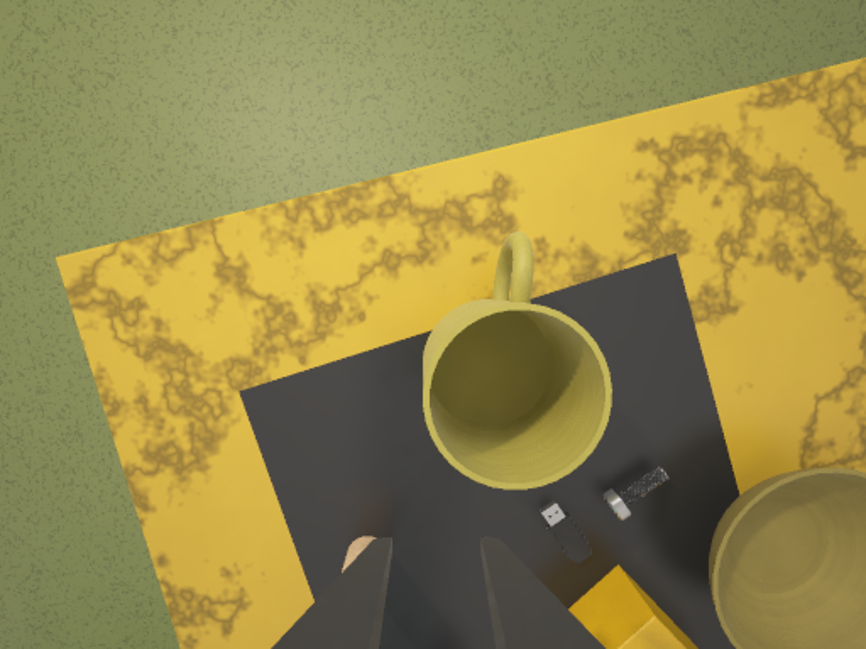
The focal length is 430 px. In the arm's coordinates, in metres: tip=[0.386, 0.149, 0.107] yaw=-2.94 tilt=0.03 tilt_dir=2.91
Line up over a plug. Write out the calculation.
Plug: at (565, 533)
Where the gripper would land: (428, 399)
Gap right in the picture: about 0.091 m
Gap up in the picture: about -0.091 m
Picture right, in the arm's axes = (cos(yaw), sin(yaw)) = (cos(-2.94), sin(-2.94)) = (-0.980, -0.200)
Picture up, in the arm's axes = (-sin(yaw), cos(yaw)) = (0.200, -0.980)
Move = gap right * picture right + gap up * picture up = 0.091 * (-0.980, -0.200) + (-0.091) * (0.200, -0.980) = (-0.107, 0.071) m
Target = tip + move = (0.386, 0.149) + (-0.107, 0.071) = (0.279, 0.220) m
Distance to move = sqrt((-0.107)^2 + 0.071^2) = 0.128 m
Lined up before the move (within 0.02 m)? 0.128 >= 0.02, so no
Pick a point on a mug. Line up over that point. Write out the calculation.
Mug: at (515, 384)
Where the gripper would land: (428, 399)
Gap right in the picture: about 0.057 m
Gap up in the picture: about 0.010 m
Picture right, in the arm's axes = (cos(yaw), sin(yaw)) = (cos(-2.94), sin(-2.94)) = (-0.980, -0.200)
Picture up, in the arm's axes = (-sin(yaw), cos(yaw)) = (0.200, -0.980)
Move = gap right * picture right + gap up * picture up = 0.057 * (-0.980, -0.200) + 0.010 * (0.200, -0.980) = (-0.054, -0.021) m
Target = tip + move = (0.386, 0.149) + (-0.054, -0.021) = (0.332, 0.128) m
Distance to move = sqrt((-0.054)^2 + (-0.021)^2) = 0.058 m
Lined up before the move (within 0.02 m)? 0.058 >= 0.02, so no
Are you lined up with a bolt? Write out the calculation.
Bolt: at (633, 492)
Where the gripper would land: (428, 399)
Gap right in the picture: about 0.132 m
Gap up in the picture: about -0.062 m
Picture right, in the arm's axes = (cos(yaw), sin(yaw)) = (cos(-2.94), sin(-2.94)) = (-0.980, -0.200)
Picture up, in the arm's axes = (-sin(yaw), cos(yaw)) = (0.200, -0.980)
Move = gap right * picture right + gap up * picture up = 0.132 * (-0.980, -0.200) + (-0.062) * (0.200, -0.980) = (-0.142, 0.034) m
Target = tip + move = (0.386, 0.149) + (-0.142, 0.034) = (0.244, 0.183) m
Distance to move = sqrt((-0.142)^2 + 0.034^2) = 0.146 m
Lined up (within 0.02 m)? 0.146 >= 0.02, so no
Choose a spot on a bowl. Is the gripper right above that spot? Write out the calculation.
Bowl: at (794, 563)
Where the gripper would land: (428, 399)
Gap right in the picture: about 0.250 m
Gap up in the picture: about -0.120 m
Picture right, in the arm's axes = (cos(yaw), sin(yaw)) = (cos(-2.94), sin(-2.94)) = (-0.980, -0.200)
Picture up, in the arm's axes = (-sin(yaw), cos(yaw)) = (0.200, -0.980)
Move = gap right * picture right + gap up * picture up = 0.250 * (-0.980, -0.200) + (-0.120) * (0.200, -0.980) = (-0.269, 0.068) m
Target = tip + move = (0.386, 0.149) + (-0.269, 0.068) = (0.117, 0.217) m
Distance to move = sqrt((-0.269)^2 + 0.068^2) = 0.277 m
Lined up (within 0.02 m)? 0.277 >= 0.02, so no
